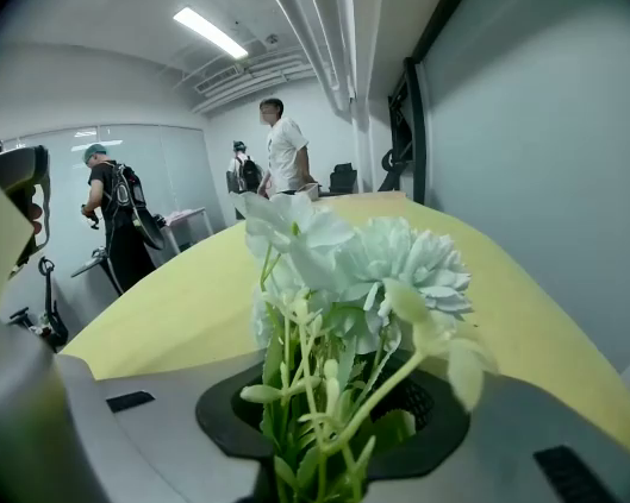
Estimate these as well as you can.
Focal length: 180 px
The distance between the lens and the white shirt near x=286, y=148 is 4.8 ft.
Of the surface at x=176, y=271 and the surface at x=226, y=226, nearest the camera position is the surface at x=176, y=271.
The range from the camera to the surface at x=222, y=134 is 9.9 ft.
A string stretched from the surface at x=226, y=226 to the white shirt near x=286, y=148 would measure 9.4 ft.
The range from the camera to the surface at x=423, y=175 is 4.3 ft.
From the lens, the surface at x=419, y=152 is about 4.0 ft away.
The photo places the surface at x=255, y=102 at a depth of 9.0 ft.
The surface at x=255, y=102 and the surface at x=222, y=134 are 2.9 ft apart.
